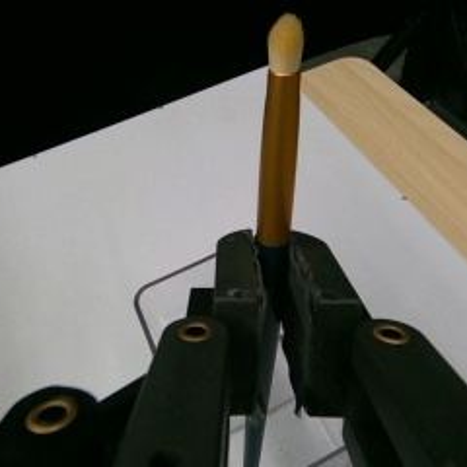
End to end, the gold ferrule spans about 3.5 centimetres.
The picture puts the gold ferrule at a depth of 8.2 centimetres.
